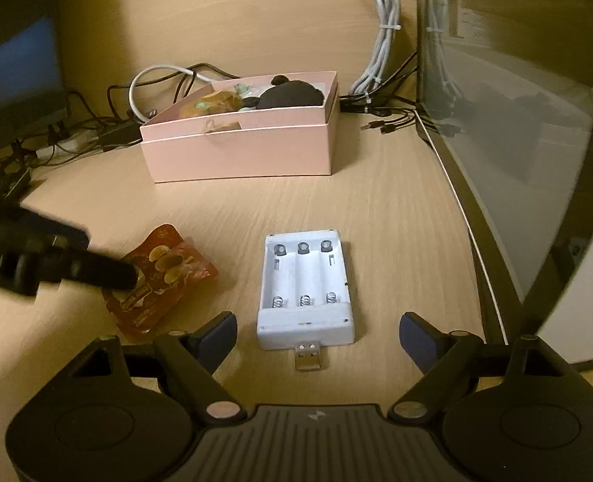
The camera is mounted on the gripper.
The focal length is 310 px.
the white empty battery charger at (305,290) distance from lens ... 179 mm
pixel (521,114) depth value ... 112 mm
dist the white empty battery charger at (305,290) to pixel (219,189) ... 165 mm
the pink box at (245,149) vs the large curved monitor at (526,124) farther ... the pink box
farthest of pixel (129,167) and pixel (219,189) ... pixel (129,167)
